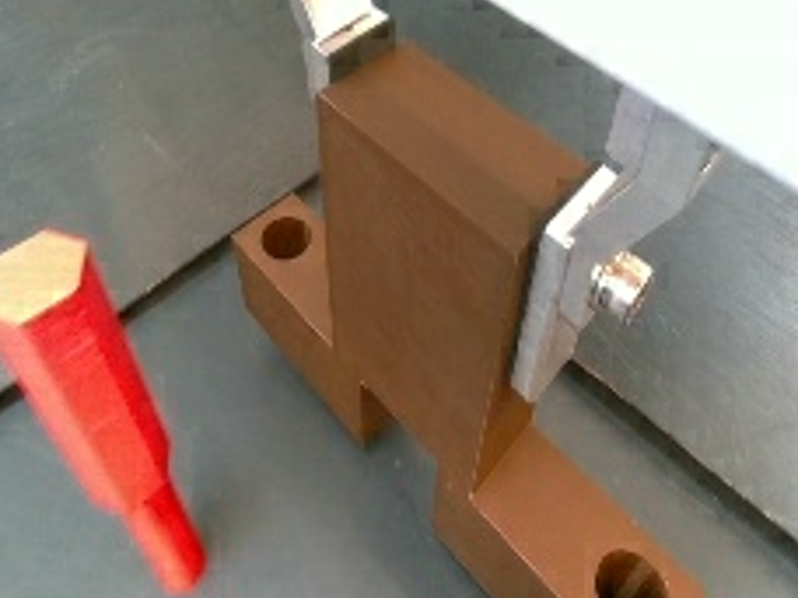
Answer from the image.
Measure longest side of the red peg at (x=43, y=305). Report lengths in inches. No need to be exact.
about 4 inches
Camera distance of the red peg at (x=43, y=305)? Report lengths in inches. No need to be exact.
about 4 inches
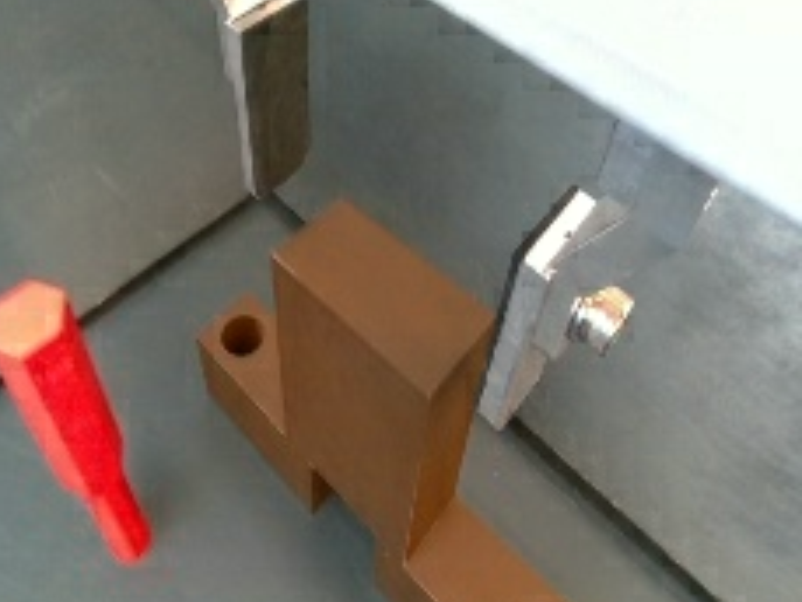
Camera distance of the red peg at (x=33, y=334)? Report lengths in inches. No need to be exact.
about 6 inches
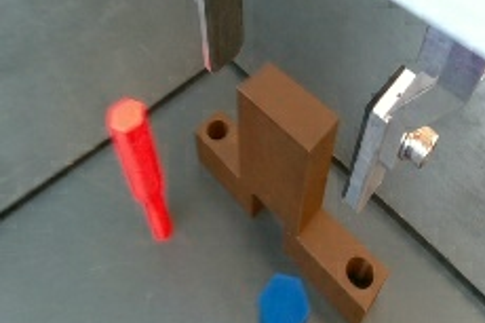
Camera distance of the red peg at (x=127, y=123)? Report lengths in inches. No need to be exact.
about 8 inches
